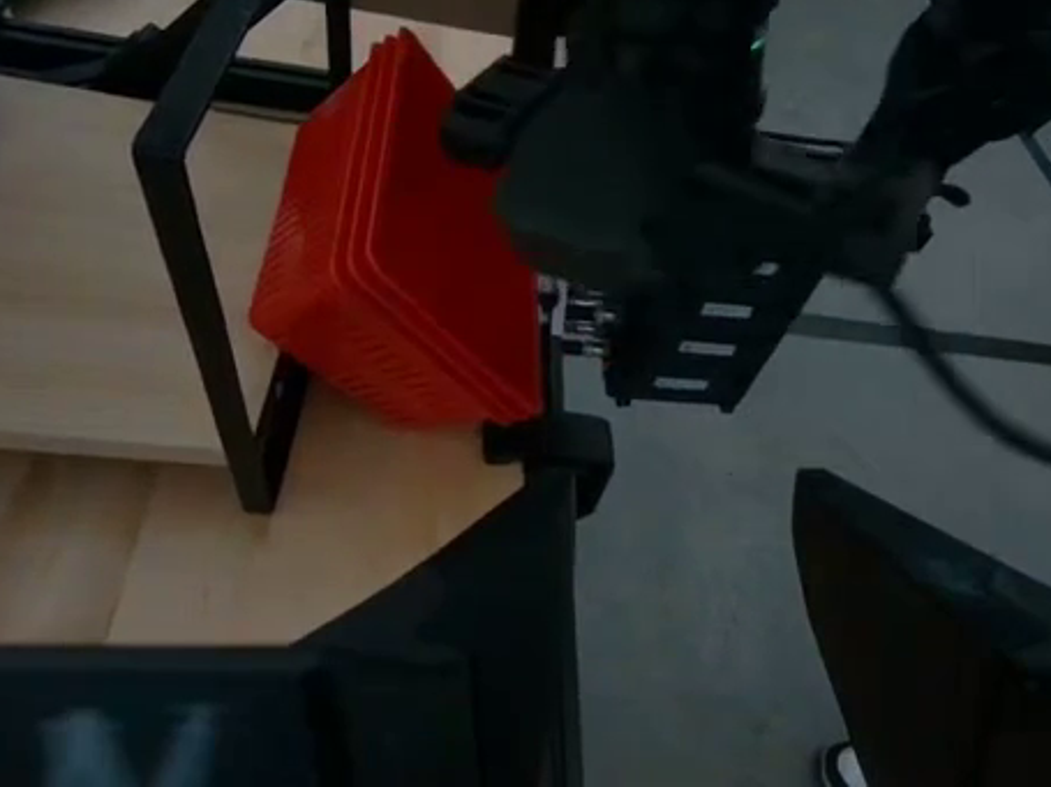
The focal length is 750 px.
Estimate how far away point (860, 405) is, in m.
1.585
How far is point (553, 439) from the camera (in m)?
0.352
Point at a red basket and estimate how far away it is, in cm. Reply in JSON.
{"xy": [393, 301], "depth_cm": 26.2}
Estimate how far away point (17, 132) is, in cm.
33.9
